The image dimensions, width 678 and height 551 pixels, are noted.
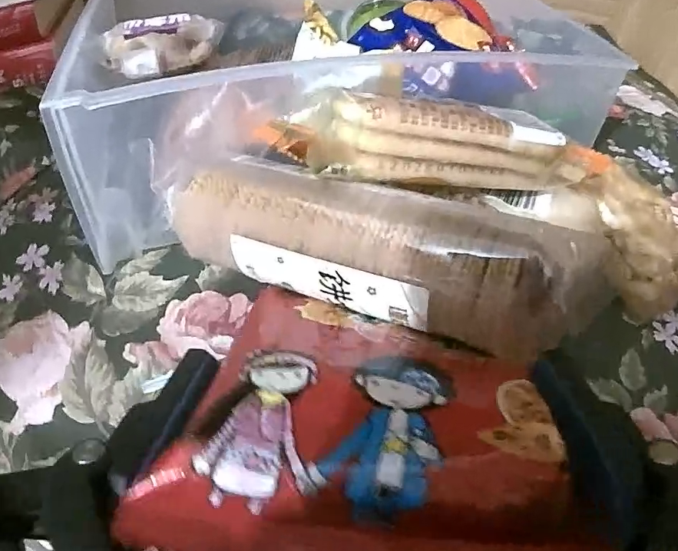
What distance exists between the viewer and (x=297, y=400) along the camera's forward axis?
0.290 feet

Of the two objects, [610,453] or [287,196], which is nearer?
[610,453]

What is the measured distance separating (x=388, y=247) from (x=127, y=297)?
107 mm

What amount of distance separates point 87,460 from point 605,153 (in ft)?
0.968

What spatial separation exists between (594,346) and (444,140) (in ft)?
0.315

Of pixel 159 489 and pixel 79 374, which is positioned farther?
pixel 79 374

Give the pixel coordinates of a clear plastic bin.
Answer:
[148, 164]

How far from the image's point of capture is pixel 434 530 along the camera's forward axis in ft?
0.208

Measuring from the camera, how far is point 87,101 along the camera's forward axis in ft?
0.391

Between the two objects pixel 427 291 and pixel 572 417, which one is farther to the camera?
pixel 427 291

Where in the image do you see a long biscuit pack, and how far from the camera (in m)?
[378, 255], 0.115 m

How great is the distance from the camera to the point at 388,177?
0.129m

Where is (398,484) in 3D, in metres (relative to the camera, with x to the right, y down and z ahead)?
(0.009, 0.034, 0.071)

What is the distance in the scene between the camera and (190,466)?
0.236 feet

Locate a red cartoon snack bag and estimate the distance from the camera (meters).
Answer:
[363,447], 0.078 meters

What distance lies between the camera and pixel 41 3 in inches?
8.21

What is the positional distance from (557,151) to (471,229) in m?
0.048

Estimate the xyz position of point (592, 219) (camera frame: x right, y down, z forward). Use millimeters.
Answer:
(88, -19, 148)

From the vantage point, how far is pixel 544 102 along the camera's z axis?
0.185m

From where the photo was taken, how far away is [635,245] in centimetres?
15.2

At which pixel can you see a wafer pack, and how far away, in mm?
(441, 136), 126 mm
